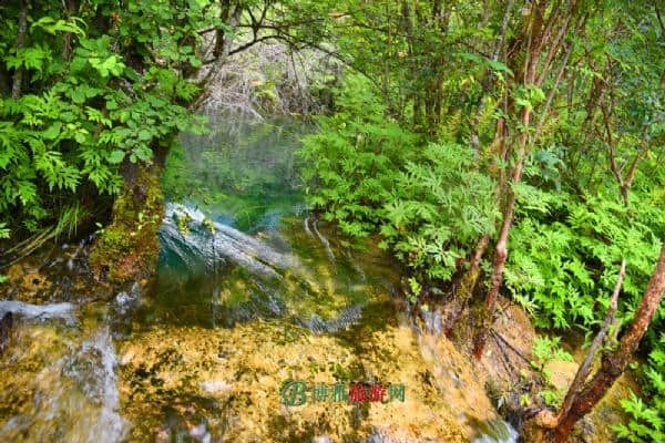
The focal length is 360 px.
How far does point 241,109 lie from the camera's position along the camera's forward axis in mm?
15492

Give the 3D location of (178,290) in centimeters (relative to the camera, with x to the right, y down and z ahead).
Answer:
(-149, 67, 351)

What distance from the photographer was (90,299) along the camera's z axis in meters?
3.02

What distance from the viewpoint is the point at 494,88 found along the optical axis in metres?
4.64

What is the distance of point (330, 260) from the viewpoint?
478 cm

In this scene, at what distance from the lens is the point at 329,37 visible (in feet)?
16.1

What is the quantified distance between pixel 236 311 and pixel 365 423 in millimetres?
1536

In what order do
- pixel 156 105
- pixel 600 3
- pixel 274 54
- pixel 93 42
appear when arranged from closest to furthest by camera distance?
pixel 93 42 → pixel 156 105 → pixel 600 3 → pixel 274 54

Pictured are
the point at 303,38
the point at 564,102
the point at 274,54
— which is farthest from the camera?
the point at 274,54

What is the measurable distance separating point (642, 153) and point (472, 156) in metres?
2.71

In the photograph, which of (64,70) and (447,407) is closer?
(64,70)

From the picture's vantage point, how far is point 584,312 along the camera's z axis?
4.38 meters

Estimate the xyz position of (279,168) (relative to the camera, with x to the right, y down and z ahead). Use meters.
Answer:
(-1.43, -1.43, 9.83)

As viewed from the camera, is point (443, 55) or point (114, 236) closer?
point (114, 236)

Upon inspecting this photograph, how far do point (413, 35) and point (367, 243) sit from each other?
117 inches

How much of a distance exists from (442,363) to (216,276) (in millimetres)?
2562

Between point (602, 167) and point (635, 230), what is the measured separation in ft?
4.91

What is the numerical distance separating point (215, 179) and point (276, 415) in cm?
590

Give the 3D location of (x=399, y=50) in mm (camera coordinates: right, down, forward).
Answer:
(1023, -2611, 5520)

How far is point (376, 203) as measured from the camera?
18.8 ft

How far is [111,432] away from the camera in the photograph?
91.6 inches

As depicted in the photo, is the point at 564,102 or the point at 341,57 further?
the point at 564,102

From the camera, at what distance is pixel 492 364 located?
158 inches
